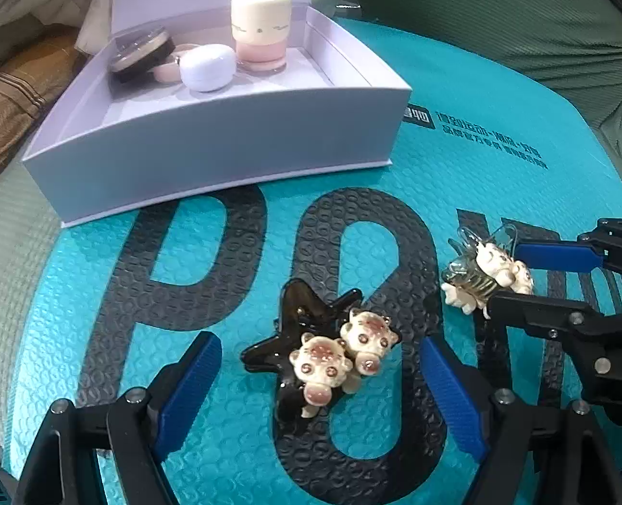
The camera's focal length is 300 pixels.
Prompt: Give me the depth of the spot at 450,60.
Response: Estimated at 12.8 inches.

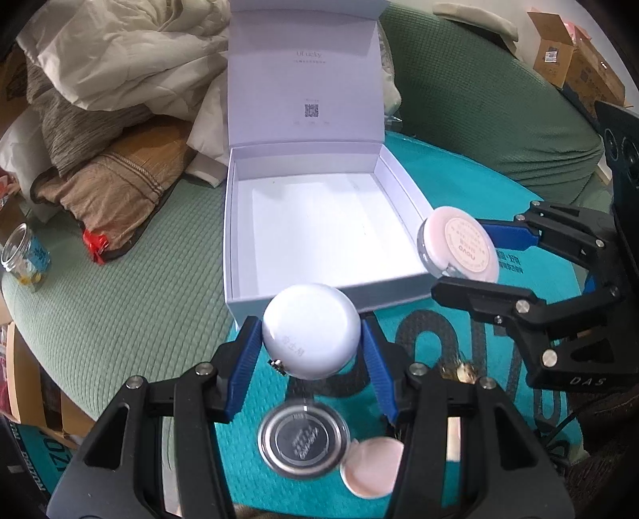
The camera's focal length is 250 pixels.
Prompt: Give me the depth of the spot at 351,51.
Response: Estimated at 10.5 inches.

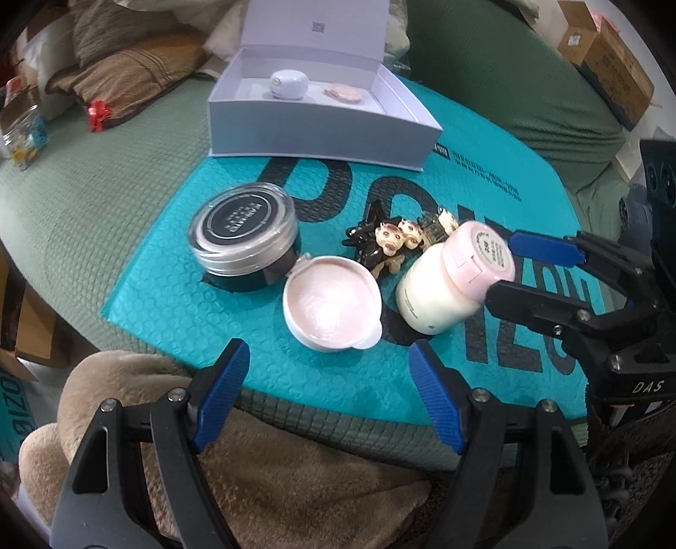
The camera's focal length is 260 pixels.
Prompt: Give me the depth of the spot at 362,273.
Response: Estimated at 6.3 inches.

